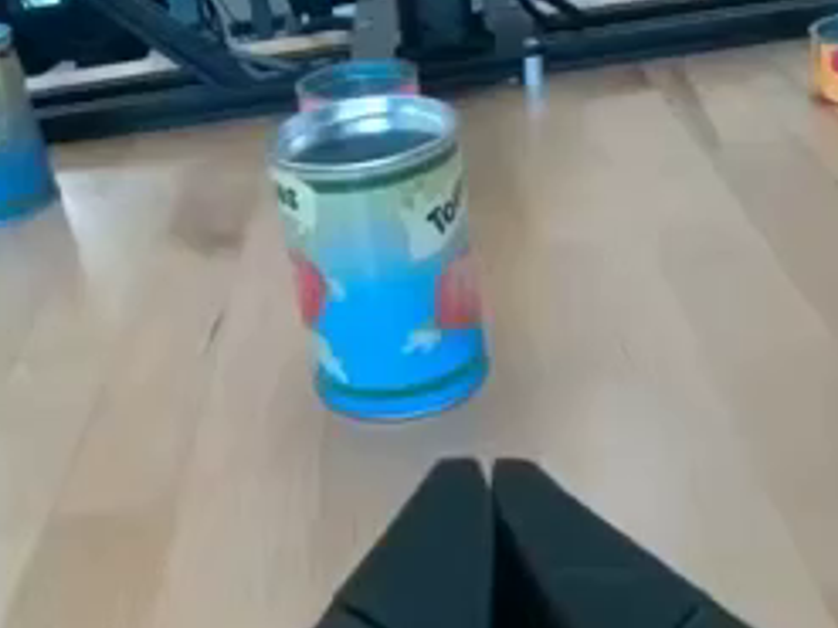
### how long is the can at [368, 154]
Roughly is fine.
113 millimetres.

### Is the width of the can at [368, 154] above 100 millimetres?
No.

### Camera-to-can at [368, 154] range? Roughly is fine.
That's 368 millimetres.

